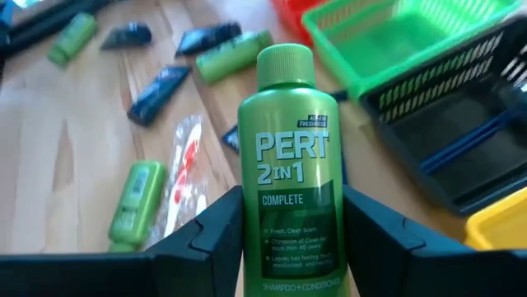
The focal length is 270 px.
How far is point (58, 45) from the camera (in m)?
0.43
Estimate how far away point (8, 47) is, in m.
0.48
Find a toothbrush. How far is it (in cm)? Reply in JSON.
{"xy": [189, 153], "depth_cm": 28.7}
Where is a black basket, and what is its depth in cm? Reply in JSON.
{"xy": [429, 106], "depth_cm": 24.8}
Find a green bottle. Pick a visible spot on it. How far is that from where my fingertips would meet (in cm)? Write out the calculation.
Where the fingertips would meet: at (295, 194), depth ≈ 10.9 cm
Green bottle: at (288, 115), depth ≈ 8.1 cm
Ahead = object depth − fingertip depth = 8.1 − 10.9 = -2.8 cm
Right of the fingertips ≈ -0.5 cm
Down from the fingertips ≈ -2.9 cm
Total distance = √(ahead² + right² + down²) = √((-2.8)² + (-0.5)² + (-2.9)²) = 4.1 cm
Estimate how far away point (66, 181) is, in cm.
32.0
